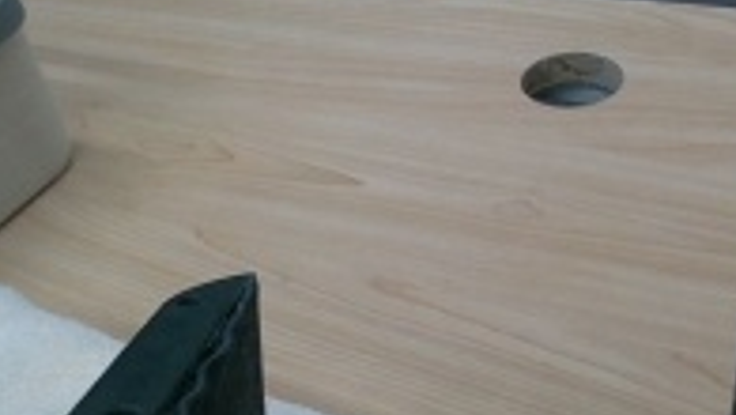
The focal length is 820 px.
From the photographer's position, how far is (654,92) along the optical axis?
0.379m

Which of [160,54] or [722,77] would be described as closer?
[722,77]

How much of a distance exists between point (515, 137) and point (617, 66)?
0.243 feet

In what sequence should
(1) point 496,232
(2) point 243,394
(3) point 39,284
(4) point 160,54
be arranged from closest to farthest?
1. (2) point 243,394
2. (1) point 496,232
3. (3) point 39,284
4. (4) point 160,54

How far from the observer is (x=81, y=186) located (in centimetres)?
40.6

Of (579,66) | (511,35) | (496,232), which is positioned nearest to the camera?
(496,232)

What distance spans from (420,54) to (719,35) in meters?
0.152

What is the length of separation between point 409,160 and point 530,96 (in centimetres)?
7.2

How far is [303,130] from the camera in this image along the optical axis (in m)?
0.409

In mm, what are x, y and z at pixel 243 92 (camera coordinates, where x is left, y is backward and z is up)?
(65, -448, 60)

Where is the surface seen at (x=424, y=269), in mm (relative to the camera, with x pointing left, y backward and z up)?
(-22, -317, -24)

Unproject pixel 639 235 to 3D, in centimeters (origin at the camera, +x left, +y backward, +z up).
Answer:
(-10.5, -30.9, -1.1)

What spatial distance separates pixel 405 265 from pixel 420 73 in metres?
0.143

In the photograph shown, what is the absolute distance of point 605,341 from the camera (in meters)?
0.272

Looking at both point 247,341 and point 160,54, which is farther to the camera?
point 160,54

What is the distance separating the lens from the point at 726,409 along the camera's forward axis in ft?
0.798

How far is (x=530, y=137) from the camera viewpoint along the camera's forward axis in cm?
37.0

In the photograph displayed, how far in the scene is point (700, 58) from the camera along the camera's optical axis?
1.294ft

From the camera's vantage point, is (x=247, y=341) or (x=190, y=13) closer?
(x=247, y=341)

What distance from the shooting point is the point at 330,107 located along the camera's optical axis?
0.421 meters

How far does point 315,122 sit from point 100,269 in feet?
0.411

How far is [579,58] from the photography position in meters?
0.414

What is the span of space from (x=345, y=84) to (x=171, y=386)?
371 millimetres
